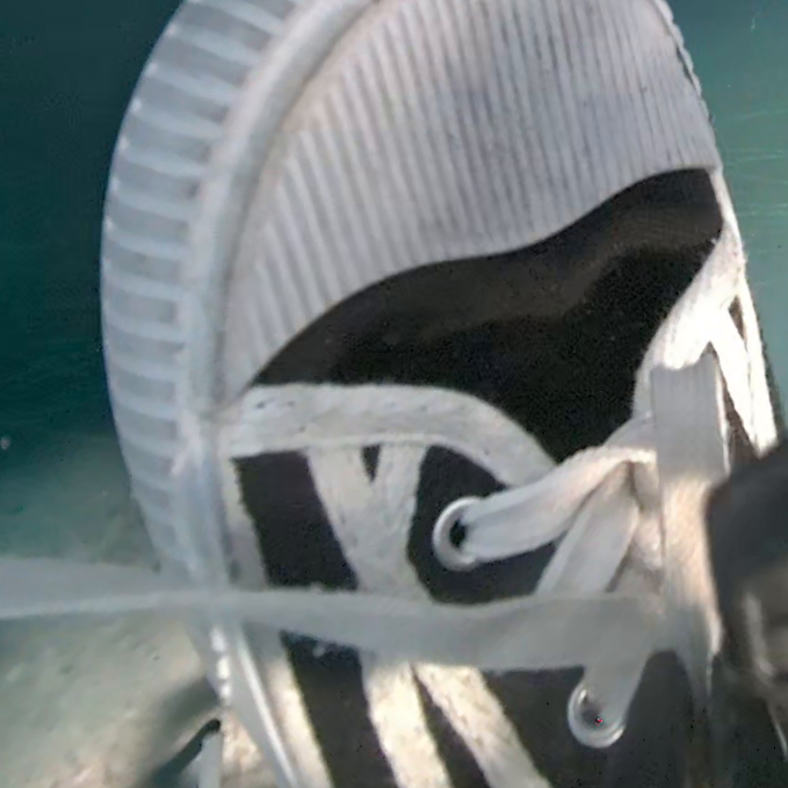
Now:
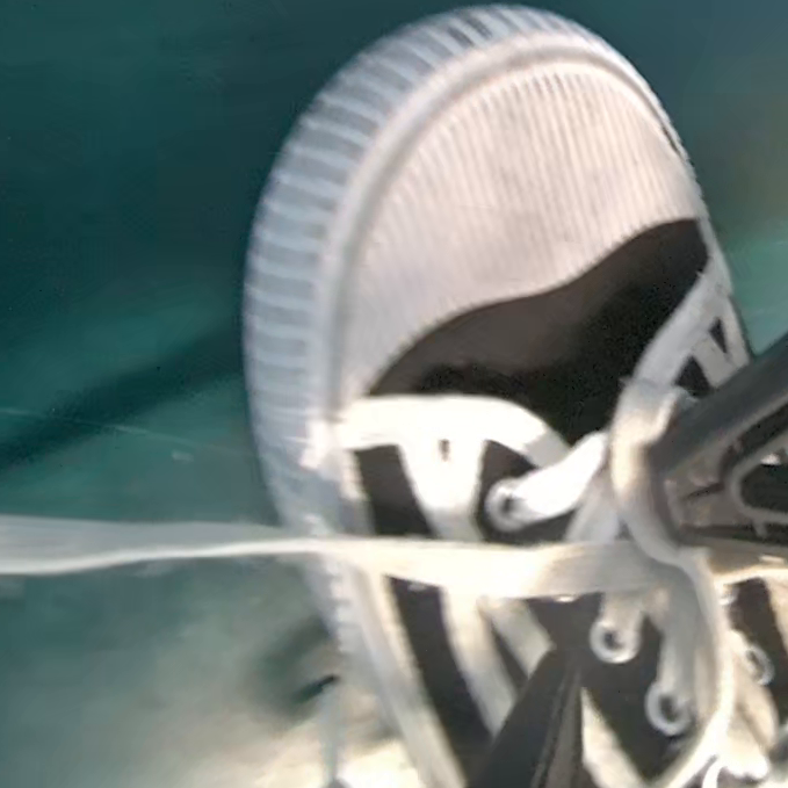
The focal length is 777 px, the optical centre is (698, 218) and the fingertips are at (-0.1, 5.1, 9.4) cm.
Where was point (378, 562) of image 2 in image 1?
[274, 617]
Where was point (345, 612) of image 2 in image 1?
[221, 677]
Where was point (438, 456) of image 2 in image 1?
[360, 468]
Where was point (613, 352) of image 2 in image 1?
[609, 336]
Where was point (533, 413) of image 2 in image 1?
[498, 412]
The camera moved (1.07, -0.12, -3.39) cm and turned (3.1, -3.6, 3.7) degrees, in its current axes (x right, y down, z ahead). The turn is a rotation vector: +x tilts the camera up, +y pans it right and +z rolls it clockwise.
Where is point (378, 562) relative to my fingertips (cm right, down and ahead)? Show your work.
Same point in image 1: (274, 617)
Lens distortion: small
Without the rotation = (274, 617) rotated by (-3.1, 3.6, -3.7) degrees = (351, 684)
Shift in y = 684 - 562 = 122 px
Pixels from centre = 684 - 218 = 466 px
Depth = (focal length * move down - pixels from centre * move ahead) / shift = (777 * (-0.12) - 466 * (-3.39)) / 122 = (-93.24 - (-1579.74)) / 122 = 1486.5 / 122 = 12.2 cm
Right of the camera ≈ -5.0 cm
Down from the camera ≈ 5.0 cm
From the fingertips = (right, down, depth) - fingertips = (-5.0, 5.0, 12.2) - (-0.1, 5.1, 9.4) = (-4.9, -0.1, 2.8) cm
If I closed now, would that point be between the fingertips? no
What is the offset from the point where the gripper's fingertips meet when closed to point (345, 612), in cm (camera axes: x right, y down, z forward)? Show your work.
Same point in image 1: (221, 677)
Lens distortion: small
Without the rotation = (221, 677) rotated by (-3.1, 3.6, -3.7) degrees = (302, 747)
Shift in y = 747 - 612 = 135 px
Pixels from centre = 747 - 218 = 529 px
Depth = (focal length * move down - pixels from centre * move ahead) / shift = (777 * (-0.12) - 529 * (-3.39)) / 135 = (-93.24 - (-1793.31)) / 135 = 1700.07 / 135 = 12.6 cm
Right of the camera ≈ -5.7 cm
Down from the camera ≈ 5.9 cm
From the fingertips = (right, down, depth) - fingertips = (-5.7, 5.9, 12.6) - (-0.1, 5.1, 9.4) = (-5.6, 0.8, 3.2) cm
If I closed now, would that point be between the fingertips? no
